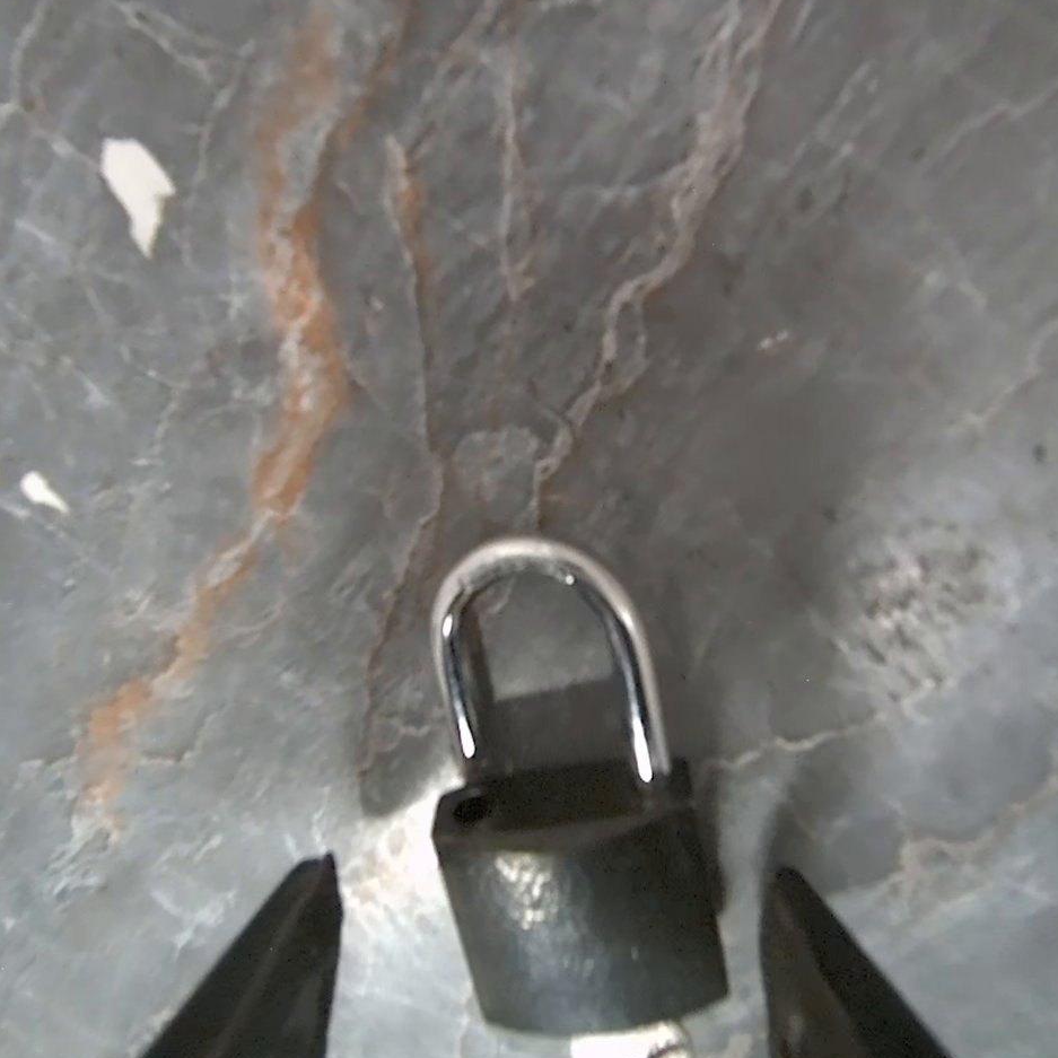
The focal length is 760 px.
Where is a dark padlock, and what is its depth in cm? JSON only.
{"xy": [568, 849], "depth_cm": 8.7}
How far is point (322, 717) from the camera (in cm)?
10.1
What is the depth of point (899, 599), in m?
0.087
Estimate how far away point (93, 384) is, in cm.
9.1
